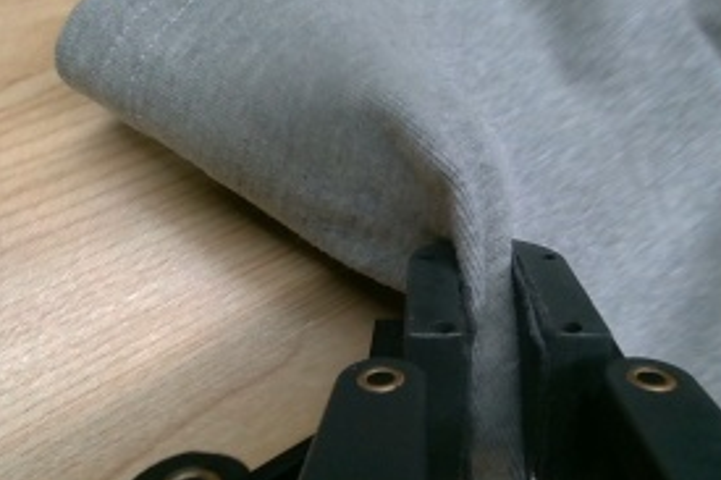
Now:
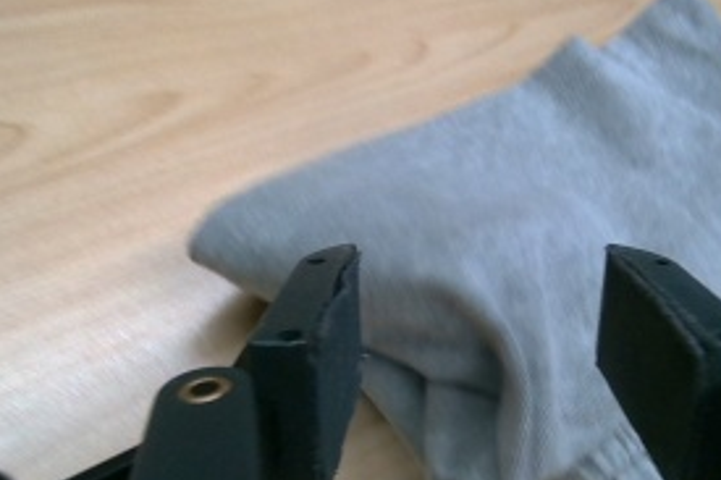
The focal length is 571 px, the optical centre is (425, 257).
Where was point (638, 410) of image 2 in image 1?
on the gripper
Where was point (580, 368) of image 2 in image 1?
out of view
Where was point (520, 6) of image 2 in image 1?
out of view
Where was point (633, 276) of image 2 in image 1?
on the gripper
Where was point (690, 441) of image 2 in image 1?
on the gripper
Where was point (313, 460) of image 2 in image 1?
on the gripper
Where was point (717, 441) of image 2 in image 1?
on the gripper
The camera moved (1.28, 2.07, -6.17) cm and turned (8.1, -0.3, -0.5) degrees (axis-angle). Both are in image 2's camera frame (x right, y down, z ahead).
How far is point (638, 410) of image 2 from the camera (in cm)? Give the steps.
Match in image 1: it moves with the camera, so can't triangulate
Depth by eye ≈ 8.7 cm
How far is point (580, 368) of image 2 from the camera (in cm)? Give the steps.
Match in image 1: out of view, so can't triangulate
Depth by eye ≈ 15.1 cm
